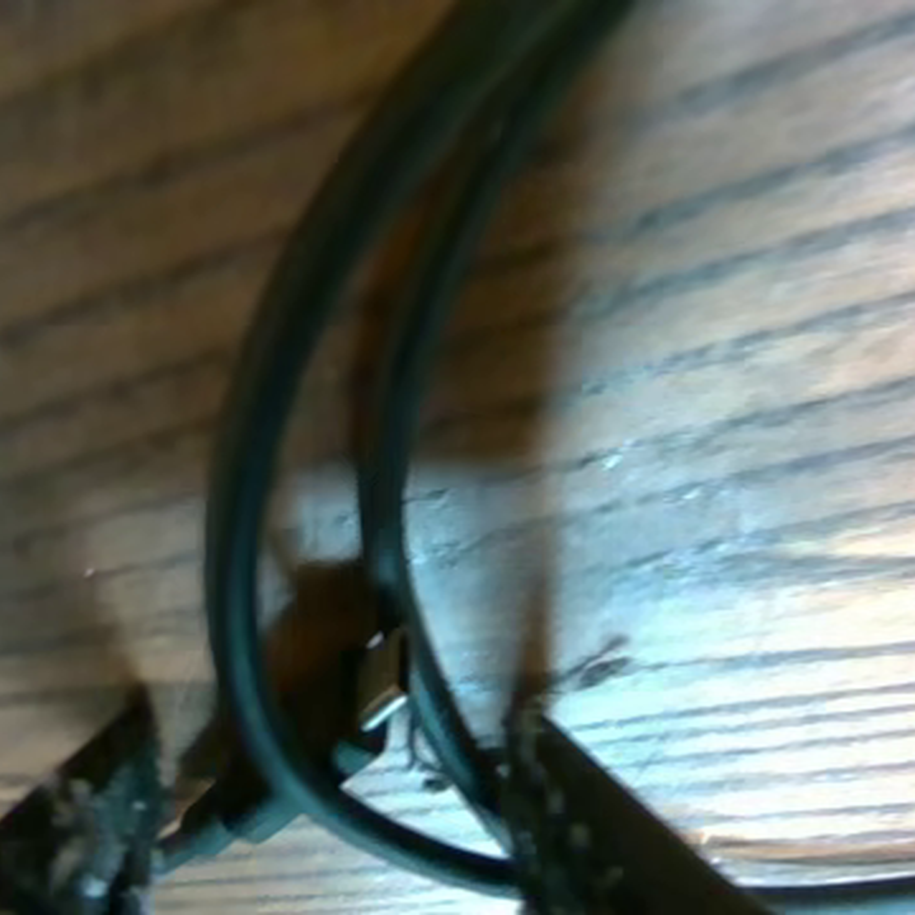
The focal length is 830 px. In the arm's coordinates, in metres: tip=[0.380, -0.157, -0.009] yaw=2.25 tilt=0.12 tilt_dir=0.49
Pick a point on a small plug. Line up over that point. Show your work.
Small plug: at (377, 687)
Spot straight below the gripper: (333, 751)
Error right in the image ≈ 0.004 m
Error up in the image ≈ 0.015 m
Image right, in the arm's axes = (cos(yaw), sin(yaw)) = (cos(2.25), sin(2.25)) = (-0.628, 0.778)
Image up, in the arm's axes = (-sin(yaw), cos(yaw)) = (-0.778, -0.628)
Move = error right * image right + error up * image up = 0.004 * (-0.628, 0.778) + 0.015 * (-0.778, -0.628) = (-0.014, -0.006) m
Target = tip + move = (0.380, -0.157) + (-0.014, -0.006) = (0.366, -0.163) m
Distance to move = sqrt((-0.014)^2 + (-0.006)^2) = 0.015 m
Already lined up (within 0.02 m)? 0.015 < 0.02, so yes
